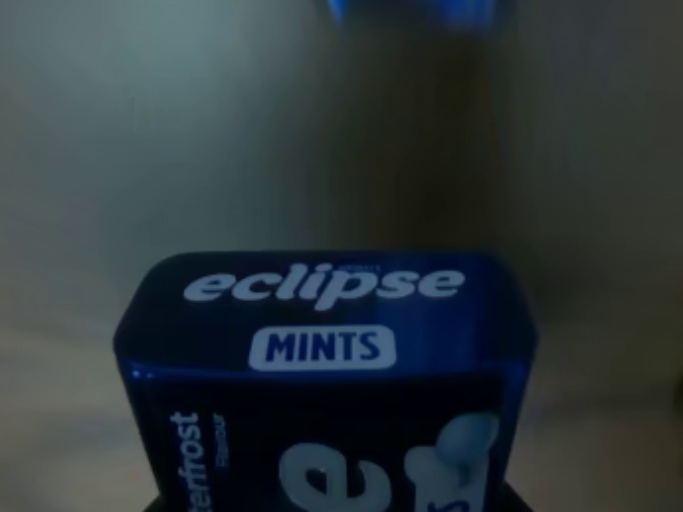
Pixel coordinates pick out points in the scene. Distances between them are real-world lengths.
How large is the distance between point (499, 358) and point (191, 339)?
0.088ft

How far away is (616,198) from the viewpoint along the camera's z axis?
0.154 meters

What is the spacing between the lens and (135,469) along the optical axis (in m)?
0.184

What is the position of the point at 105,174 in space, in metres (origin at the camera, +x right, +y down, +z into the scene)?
(-0.056, -0.019, 0.157)

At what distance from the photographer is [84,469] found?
185mm

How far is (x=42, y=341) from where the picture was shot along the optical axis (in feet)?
0.565

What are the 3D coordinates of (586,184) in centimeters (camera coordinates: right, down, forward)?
(5.8, -1.7, 15.3)

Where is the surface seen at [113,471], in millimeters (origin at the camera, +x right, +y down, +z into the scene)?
(-65, 62, 184)

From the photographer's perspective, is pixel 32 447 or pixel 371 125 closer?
pixel 371 125

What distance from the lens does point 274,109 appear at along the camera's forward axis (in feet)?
0.494

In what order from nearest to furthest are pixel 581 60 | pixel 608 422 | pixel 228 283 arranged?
pixel 228 283, pixel 581 60, pixel 608 422

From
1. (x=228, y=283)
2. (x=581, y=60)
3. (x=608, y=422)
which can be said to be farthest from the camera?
(x=608, y=422)

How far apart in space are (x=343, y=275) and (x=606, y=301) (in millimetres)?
119

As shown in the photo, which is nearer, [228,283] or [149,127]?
[228,283]

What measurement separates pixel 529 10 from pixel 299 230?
72 millimetres

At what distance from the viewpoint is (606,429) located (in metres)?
0.172

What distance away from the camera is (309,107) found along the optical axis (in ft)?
0.493

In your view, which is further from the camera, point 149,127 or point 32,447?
point 32,447

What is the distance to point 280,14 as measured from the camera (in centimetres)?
14.4

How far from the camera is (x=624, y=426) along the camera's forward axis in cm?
17.1

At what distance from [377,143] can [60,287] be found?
8.9 cm

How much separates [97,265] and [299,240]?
0.170 ft

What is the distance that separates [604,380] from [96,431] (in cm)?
13.9
